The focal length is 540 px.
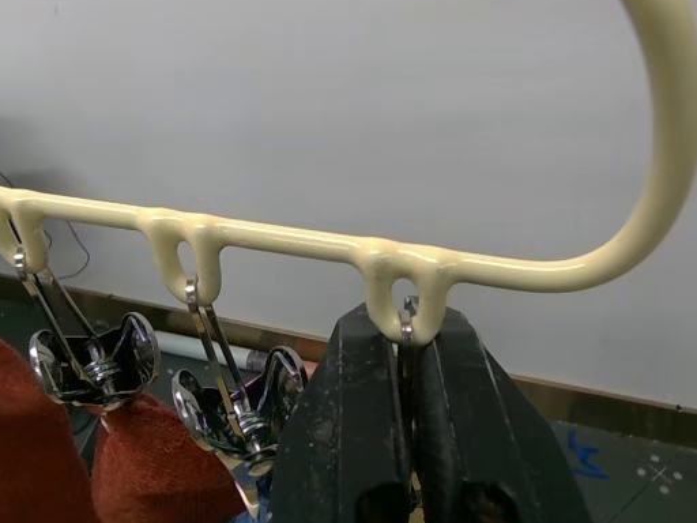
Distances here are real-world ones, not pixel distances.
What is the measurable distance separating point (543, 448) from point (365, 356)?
1.03 inches

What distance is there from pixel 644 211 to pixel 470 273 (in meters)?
0.024

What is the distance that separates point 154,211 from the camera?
9.0 centimetres

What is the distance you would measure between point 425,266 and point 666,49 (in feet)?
0.131

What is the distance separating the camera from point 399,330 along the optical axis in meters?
0.081

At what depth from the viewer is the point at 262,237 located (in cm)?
8.6

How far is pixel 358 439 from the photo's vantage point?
0.063 metres

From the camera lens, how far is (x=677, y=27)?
6.2 centimetres

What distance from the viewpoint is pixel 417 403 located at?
0.076 m

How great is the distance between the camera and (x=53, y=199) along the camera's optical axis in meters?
0.098

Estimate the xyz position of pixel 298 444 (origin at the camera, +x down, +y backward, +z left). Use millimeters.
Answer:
(22, -65, 6)

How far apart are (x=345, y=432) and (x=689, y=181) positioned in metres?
0.053

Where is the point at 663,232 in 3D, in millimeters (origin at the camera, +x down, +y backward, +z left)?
(-4, -68, -40)

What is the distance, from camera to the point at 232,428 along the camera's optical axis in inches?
4.20

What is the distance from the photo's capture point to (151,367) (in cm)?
12.6

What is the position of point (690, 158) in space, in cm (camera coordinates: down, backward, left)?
(-1.3, -6.6, -4.3)

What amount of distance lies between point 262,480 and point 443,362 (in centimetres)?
5.3

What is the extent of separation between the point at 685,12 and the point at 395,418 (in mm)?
59
